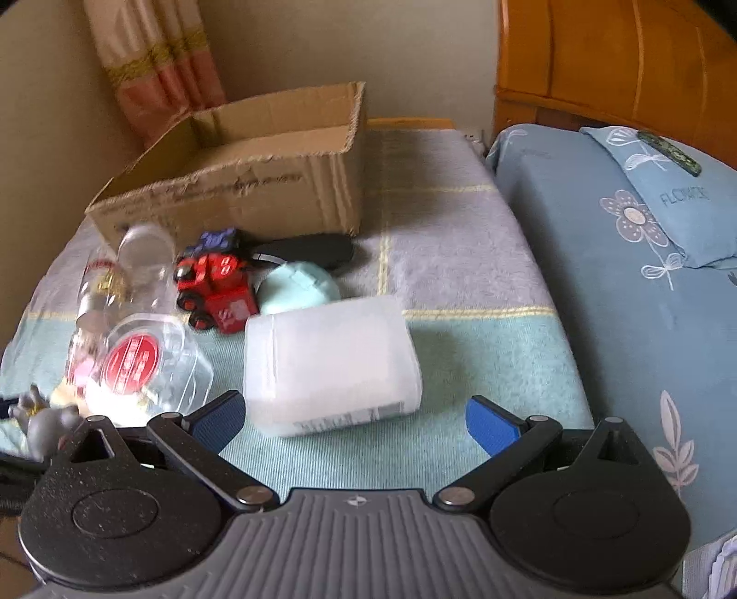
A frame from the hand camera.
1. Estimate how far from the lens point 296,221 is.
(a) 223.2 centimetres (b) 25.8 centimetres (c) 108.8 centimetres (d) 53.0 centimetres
b
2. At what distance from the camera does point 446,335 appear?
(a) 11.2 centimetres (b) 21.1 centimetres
b
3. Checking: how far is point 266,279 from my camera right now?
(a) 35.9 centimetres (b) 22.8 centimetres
b
